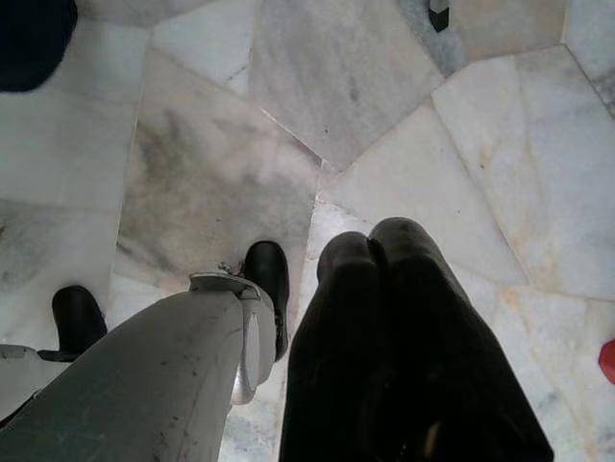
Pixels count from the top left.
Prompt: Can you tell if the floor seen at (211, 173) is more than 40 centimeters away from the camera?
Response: Yes.

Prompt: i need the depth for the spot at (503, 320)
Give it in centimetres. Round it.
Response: Estimated at 67 centimeters.

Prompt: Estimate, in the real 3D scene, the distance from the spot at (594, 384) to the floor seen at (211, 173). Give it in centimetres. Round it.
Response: Best guess: 75 centimeters.

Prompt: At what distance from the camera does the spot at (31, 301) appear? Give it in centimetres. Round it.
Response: Estimated at 64 centimeters.

